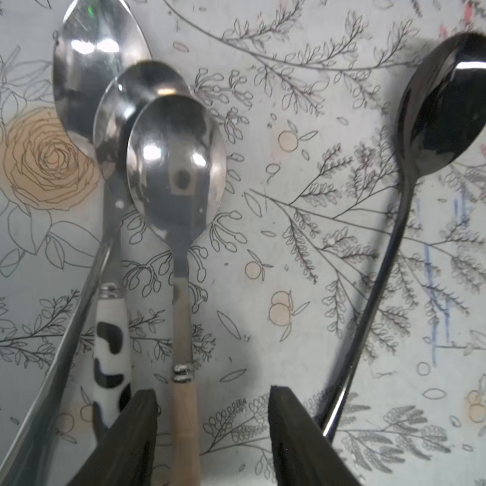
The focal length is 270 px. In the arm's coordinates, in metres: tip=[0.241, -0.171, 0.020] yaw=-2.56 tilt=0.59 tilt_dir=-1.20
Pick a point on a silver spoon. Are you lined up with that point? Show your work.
Silver spoon: at (454, 88)
Going straight down, the gripper lands at: (205, 385)
Error right in the image ≈ 0.097 m
Error up in the image ≈ 0.110 m
Image right, in the arm's axes = (cos(yaw), sin(yaw)) = (cos(-2.56), sin(-2.56)) = (-0.836, -0.549)
Image up, in the arm's axes = (-sin(yaw), cos(yaw)) = (0.549, -0.836)
Move = error right × image right + error up × image up = 0.097 × (-0.836, -0.549) + 0.110 × (0.549, -0.836) = (-0.021, -0.145) m
Target = tip + move = (0.241, -0.171) + (-0.021, -0.145) = (0.220, -0.316) m
Distance to move = √((-0.021)² + (-0.145)²) = 0.147 m
Lined up (within 0.02 m)? 0.147 ≥ 0.02, so no
